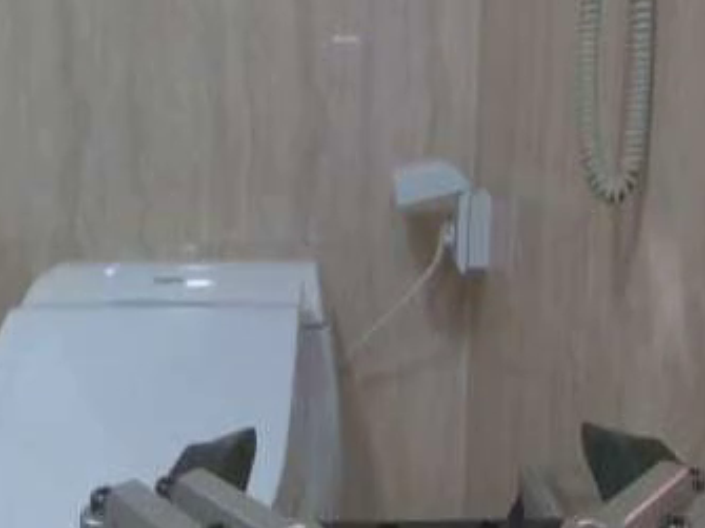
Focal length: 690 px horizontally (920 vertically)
[INFO] pixel x=5, y=474 depth: 0.703 meters
[INFO] pixel x=41, y=194 range from camera: 1.164 meters
[INFO] pixel x=634, y=240 depth value: 0.539 meters
[INFO] measured depth of pixel x=219, y=257: 1.194 meters
[INFO] pixel x=419, y=41 camera depth: 1.158 meters
